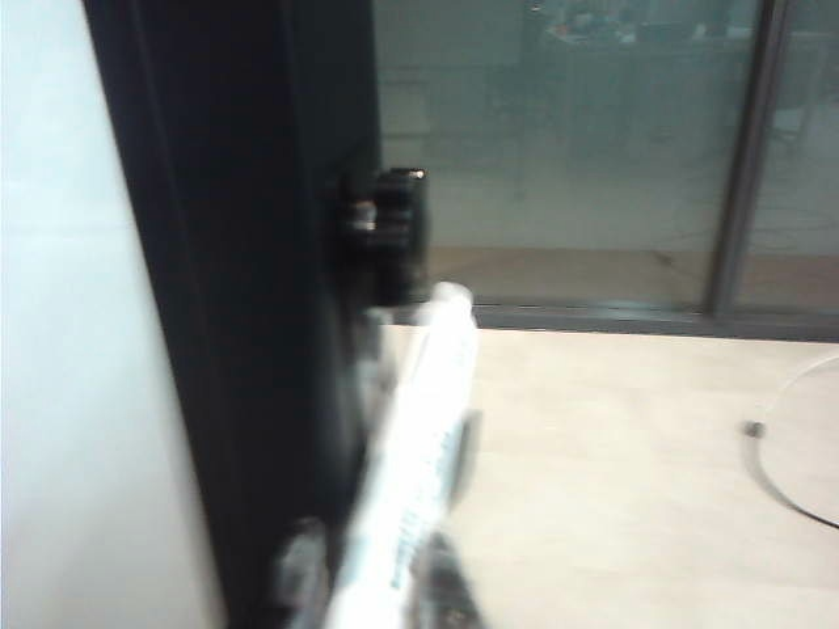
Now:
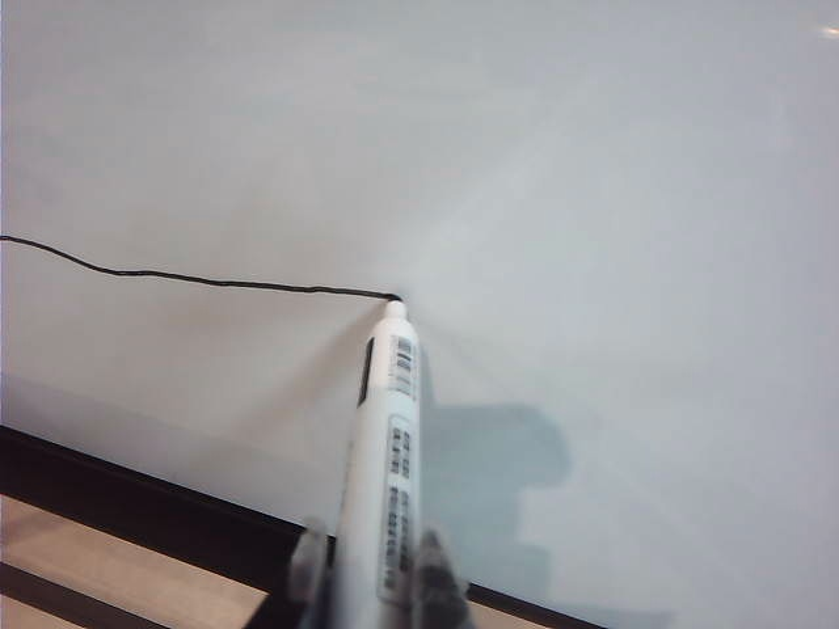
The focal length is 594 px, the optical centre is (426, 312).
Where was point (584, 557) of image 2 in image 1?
out of view
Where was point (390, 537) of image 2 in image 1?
moved
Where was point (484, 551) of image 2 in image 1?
out of view
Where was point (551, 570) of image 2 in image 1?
out of view
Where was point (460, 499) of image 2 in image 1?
out of view
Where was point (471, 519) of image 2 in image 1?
out of view
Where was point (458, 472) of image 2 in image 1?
out of view
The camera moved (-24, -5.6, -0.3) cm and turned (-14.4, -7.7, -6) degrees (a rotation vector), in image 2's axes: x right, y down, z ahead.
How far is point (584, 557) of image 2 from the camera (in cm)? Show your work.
In image 1: out of view, so can't triangulate
Depth by eye ≈ 25.5 cm
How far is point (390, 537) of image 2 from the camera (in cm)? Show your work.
In image 1: it moved, so can't triangulate
Depth by eye ≈ 9.4 cm
